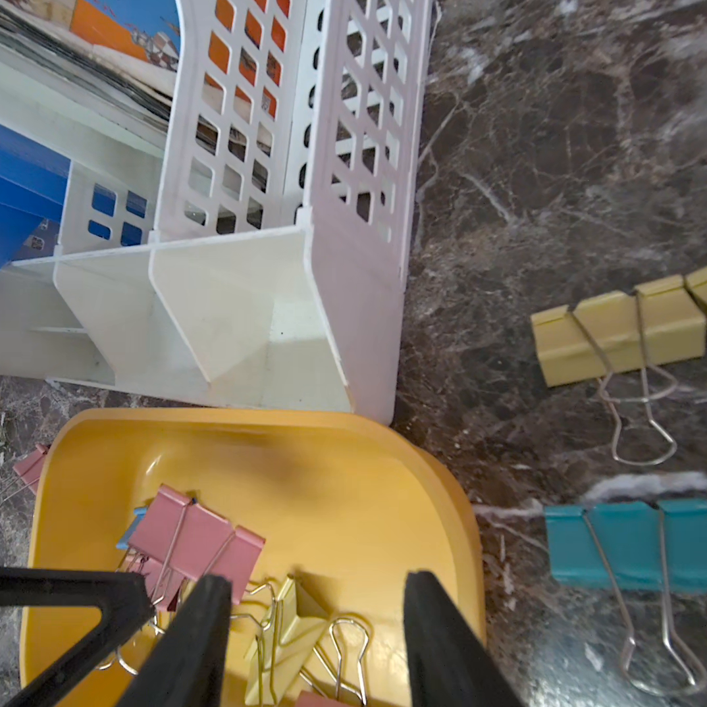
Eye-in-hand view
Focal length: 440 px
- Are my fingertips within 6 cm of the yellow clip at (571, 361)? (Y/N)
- N.
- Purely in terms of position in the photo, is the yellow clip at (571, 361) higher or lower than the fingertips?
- Higher.
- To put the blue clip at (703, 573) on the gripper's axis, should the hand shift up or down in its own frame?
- Down.
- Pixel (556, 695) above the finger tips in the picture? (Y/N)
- N.
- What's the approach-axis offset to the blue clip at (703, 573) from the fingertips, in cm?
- About 3.2 cm.
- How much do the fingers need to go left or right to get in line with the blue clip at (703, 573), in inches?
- 4.8 in to the right.
